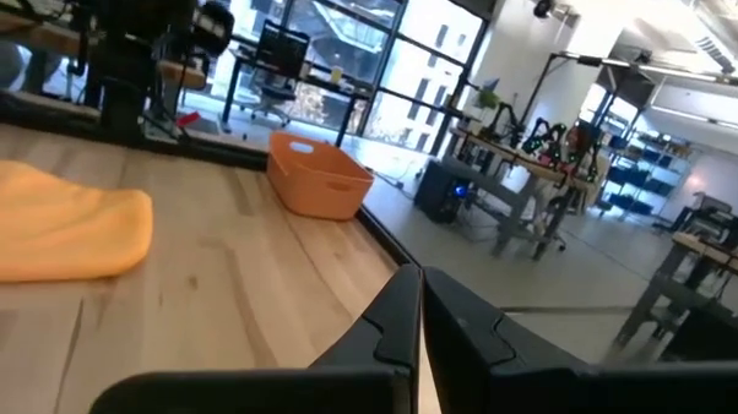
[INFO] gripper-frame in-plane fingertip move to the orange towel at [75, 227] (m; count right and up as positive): [-0.314, -0.090]
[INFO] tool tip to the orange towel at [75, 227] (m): 0.415
